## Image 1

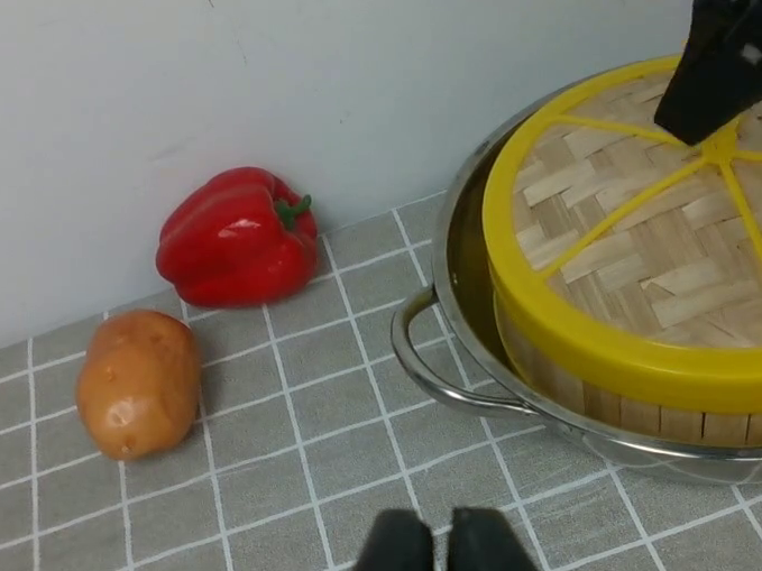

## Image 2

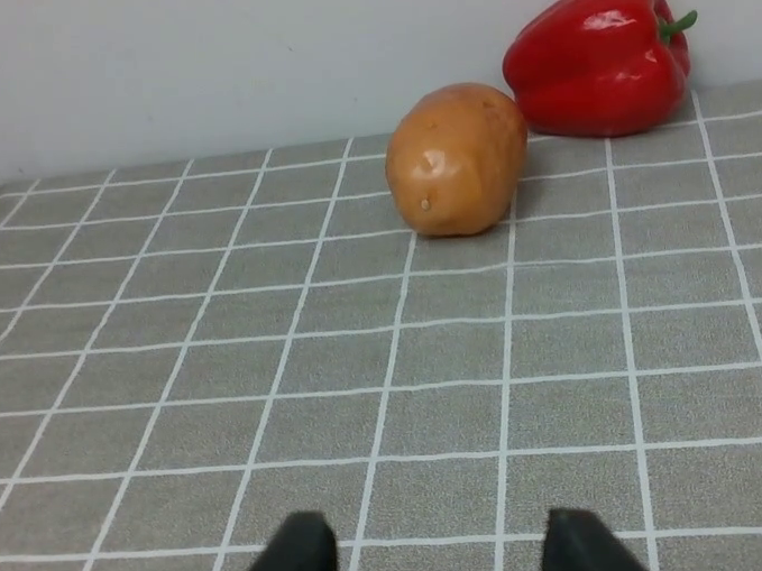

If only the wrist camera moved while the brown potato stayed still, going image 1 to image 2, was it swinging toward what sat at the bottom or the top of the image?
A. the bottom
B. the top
A
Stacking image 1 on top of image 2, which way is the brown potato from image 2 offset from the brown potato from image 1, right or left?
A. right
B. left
A
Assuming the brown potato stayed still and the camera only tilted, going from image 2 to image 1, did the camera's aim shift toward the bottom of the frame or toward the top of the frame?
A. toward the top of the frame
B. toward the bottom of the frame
A
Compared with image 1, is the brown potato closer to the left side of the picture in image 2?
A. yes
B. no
B
